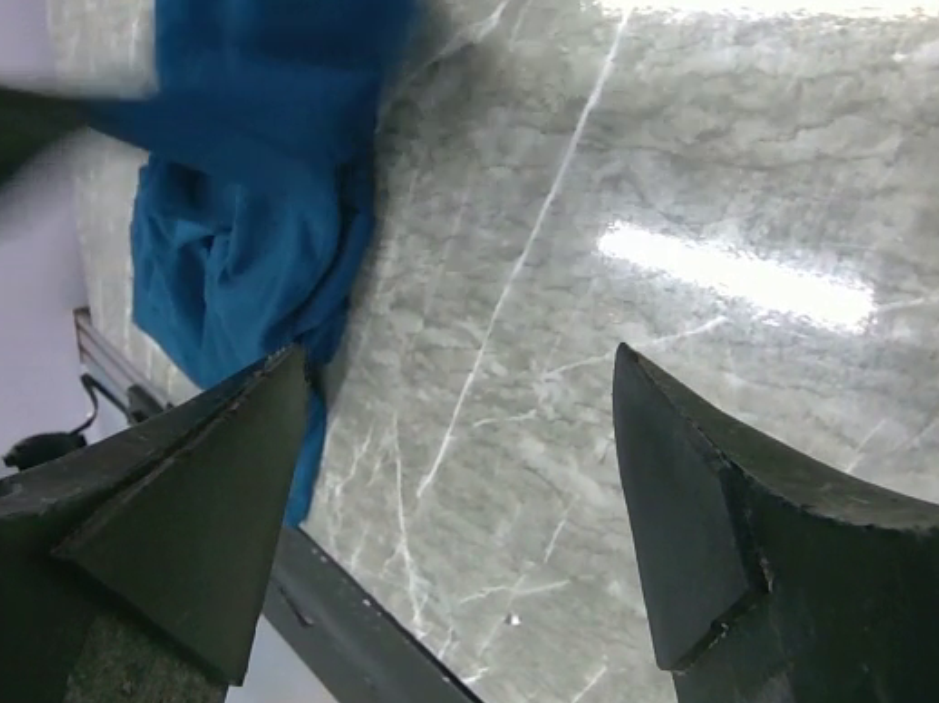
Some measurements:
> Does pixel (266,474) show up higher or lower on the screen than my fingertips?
lower
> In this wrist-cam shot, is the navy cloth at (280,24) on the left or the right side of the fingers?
left
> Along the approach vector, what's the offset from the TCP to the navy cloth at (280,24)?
18.2 centimetres
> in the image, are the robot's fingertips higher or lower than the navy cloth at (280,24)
lower
